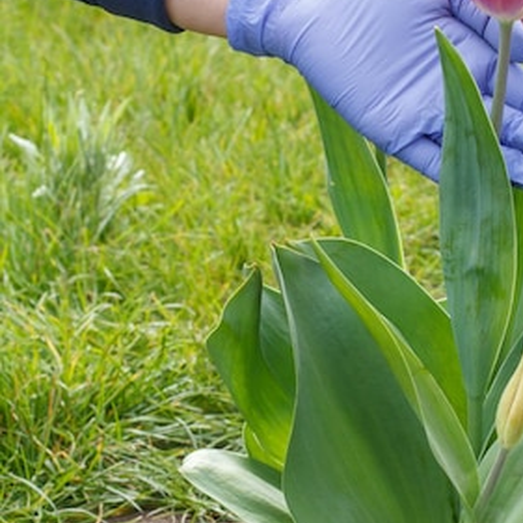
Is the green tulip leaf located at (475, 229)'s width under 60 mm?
Yes
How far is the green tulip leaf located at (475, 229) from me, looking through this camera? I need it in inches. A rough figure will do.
41 in
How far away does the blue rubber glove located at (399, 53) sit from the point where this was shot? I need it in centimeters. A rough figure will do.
114 cm
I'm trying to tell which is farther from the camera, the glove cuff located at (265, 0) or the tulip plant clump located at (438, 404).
The glove cuff
